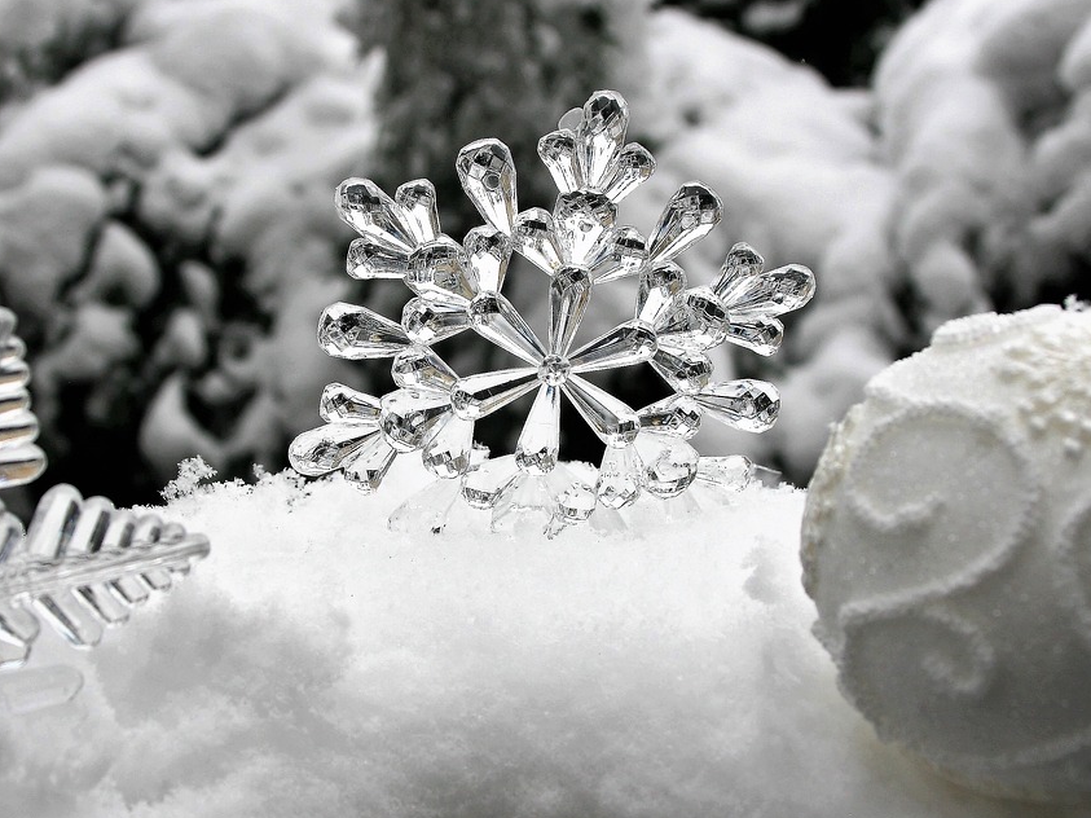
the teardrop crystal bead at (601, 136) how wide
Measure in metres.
0.009 metres.
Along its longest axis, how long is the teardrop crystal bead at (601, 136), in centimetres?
1.9 centimetres.
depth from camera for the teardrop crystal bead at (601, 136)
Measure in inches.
12.5 inches.
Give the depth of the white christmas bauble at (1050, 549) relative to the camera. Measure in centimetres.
25.6 centimetres.
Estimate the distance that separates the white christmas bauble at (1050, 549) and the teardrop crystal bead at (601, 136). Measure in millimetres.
116 millimetres.
